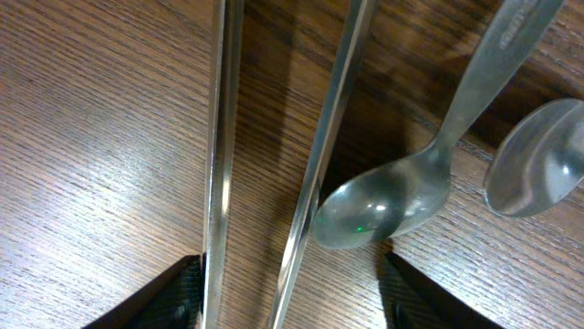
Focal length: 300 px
**Question:** In pixel coordinates with the origin at the top-left and y increasing downward, which has the larger y value: the long metal handle seen at <213, 246> or the spoon seen at <536, 169>?
**Answer:** the long metal handle

**Question:** To centre the spoon seen at <536, 169>, which direction would be productive to pan, left or right?
**Answer:** right

**Question:** From the camera's view, a person staring at the spoon seen at <536, 169> hears 'look at the long metal handle seen at <213, 246>'. Which way do they turn, left or right?
**Answer:** left

